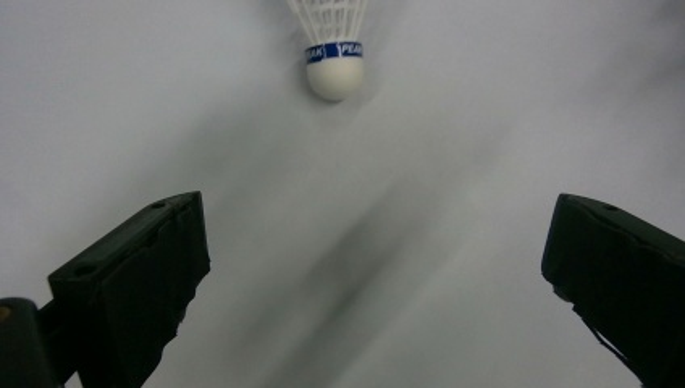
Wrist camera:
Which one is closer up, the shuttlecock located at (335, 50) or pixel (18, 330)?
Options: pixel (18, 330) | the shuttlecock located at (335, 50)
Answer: pixel (18, 330)
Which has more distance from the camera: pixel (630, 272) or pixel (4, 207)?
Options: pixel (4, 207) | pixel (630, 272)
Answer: pixel (4, 207)
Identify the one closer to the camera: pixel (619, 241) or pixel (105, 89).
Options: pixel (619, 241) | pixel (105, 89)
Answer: pixel (619, 241)
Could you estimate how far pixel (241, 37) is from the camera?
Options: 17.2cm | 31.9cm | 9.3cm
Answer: 17.2cm
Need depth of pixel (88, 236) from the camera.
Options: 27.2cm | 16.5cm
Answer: 16.5cm
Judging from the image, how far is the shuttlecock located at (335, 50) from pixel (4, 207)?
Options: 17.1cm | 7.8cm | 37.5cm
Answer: 17.1cm
